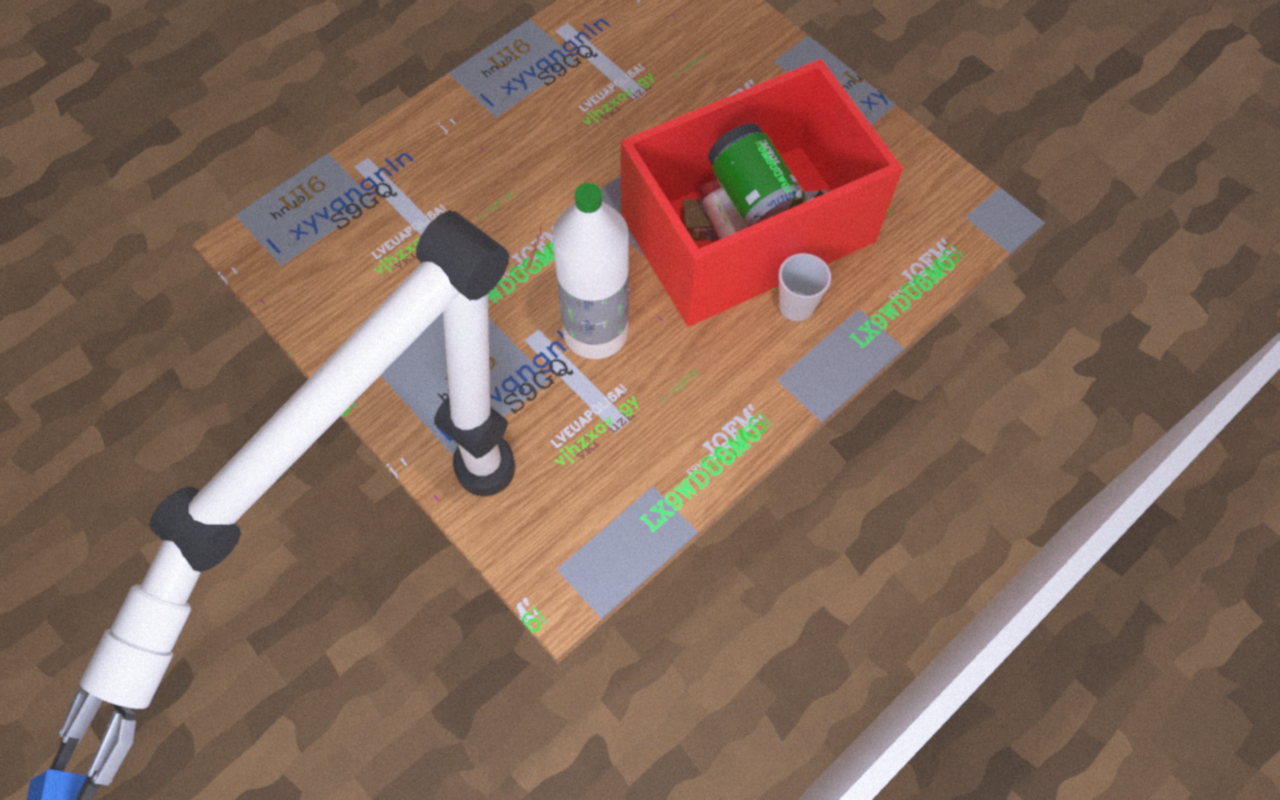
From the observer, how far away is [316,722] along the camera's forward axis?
1.863 meters

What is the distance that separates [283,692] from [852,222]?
122.5 cm

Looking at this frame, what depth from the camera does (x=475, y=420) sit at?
1225mm

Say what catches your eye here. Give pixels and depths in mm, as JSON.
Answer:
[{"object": "bottle", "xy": [592, 274], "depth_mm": 1277}]

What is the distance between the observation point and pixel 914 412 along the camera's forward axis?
2115 millimetres

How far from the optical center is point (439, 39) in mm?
2491

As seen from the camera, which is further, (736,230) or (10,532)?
(10,532)

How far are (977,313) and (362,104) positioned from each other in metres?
1.378

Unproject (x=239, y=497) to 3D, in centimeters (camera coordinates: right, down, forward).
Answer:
(-38.2, 9.3, 105.5)

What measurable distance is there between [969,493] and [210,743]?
1400 millimetres

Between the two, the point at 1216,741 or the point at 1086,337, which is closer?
the point at 1216,741

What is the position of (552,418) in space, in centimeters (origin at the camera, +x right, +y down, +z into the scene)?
(-11.3, 2.4, 143.5)

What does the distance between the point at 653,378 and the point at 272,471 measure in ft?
1.831

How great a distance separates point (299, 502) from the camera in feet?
6.648

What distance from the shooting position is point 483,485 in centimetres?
135.9

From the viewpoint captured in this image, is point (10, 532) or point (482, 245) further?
point (10, 532)

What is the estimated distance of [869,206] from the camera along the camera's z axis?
4.743 ft

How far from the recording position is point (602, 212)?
4.034ft
